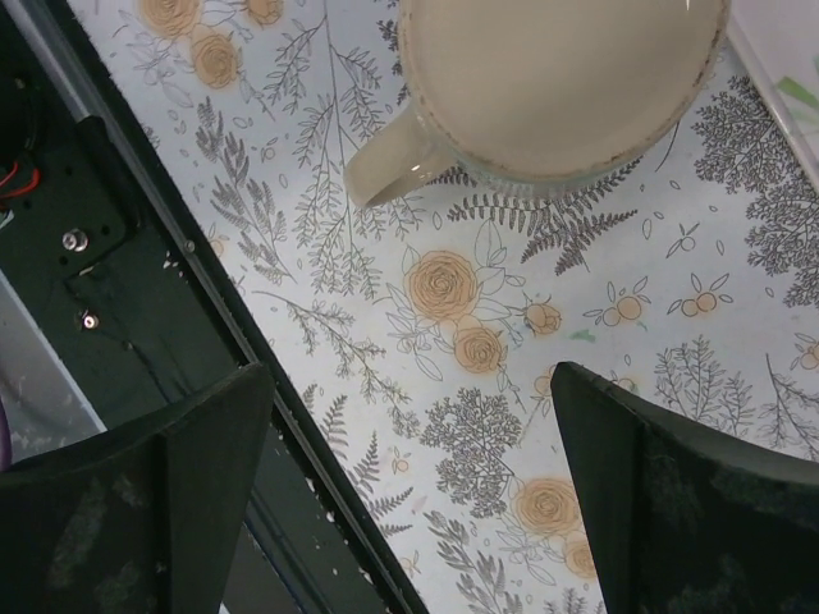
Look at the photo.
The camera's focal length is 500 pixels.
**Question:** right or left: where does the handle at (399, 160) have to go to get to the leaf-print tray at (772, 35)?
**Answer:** right

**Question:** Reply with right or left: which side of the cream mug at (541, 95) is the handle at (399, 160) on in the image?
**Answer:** left

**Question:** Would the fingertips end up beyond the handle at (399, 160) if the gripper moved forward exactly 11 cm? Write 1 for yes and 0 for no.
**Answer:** 1

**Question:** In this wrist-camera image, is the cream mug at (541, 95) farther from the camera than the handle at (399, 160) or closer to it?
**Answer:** closer

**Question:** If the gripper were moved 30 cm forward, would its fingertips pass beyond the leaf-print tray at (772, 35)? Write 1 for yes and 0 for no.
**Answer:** 1

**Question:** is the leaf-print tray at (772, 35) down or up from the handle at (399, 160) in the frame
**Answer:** up

